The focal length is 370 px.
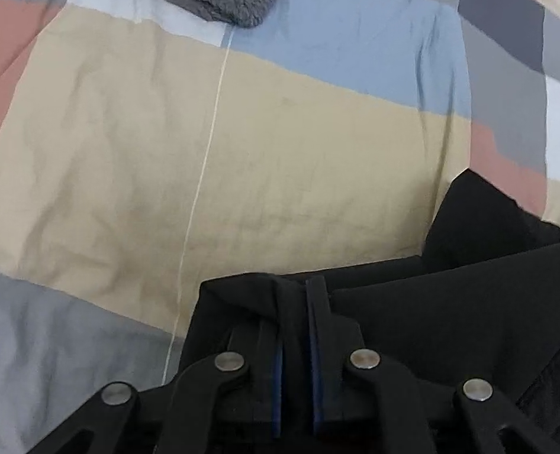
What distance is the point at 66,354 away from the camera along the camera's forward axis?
0.21 m

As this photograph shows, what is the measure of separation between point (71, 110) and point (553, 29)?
2.231 feet

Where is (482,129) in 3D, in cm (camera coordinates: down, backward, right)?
(-10.0, -33.4, 21.5)

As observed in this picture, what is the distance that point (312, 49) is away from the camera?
0.30 meters

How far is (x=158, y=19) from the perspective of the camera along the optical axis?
0.887 ft

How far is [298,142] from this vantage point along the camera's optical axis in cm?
28.7

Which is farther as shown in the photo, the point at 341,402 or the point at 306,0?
the point at 306,0

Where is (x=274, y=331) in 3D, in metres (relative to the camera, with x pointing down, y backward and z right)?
(0.028, -0.095, -0.001)

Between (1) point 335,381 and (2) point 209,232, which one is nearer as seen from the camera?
(1) point 335,381

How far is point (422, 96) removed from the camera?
323 millimetres

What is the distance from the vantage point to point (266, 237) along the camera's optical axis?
26.6cm

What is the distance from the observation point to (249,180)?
270 mm

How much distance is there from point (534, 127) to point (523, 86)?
0.06 meters

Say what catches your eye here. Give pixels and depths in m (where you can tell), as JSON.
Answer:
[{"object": "large black jacket", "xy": [531, 327]}, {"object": "patchwork duvet", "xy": [235, 138], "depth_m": 0.273}]

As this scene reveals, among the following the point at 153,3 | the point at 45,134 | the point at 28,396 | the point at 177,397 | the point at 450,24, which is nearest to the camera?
the point at 177,397

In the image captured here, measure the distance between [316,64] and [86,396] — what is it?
32.8 cm

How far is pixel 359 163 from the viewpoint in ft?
0.97

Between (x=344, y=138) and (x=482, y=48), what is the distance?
0.820 ft
